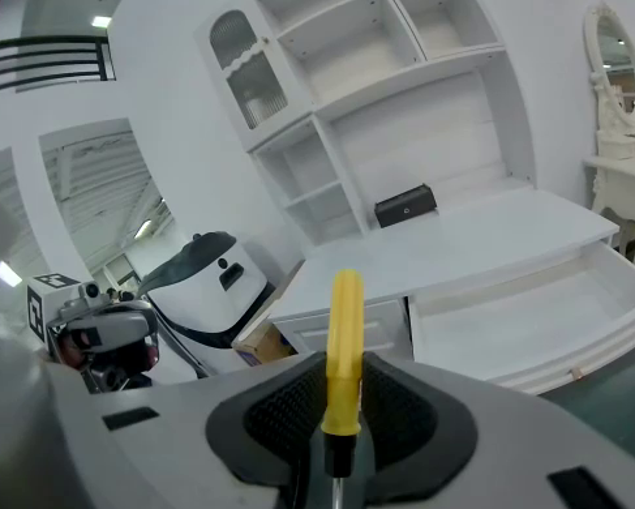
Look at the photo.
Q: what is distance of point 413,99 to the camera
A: About 63.9 cm
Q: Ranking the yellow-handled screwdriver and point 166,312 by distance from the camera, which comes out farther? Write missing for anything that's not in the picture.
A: Point 166,312
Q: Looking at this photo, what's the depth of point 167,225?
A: About 482.5 cm
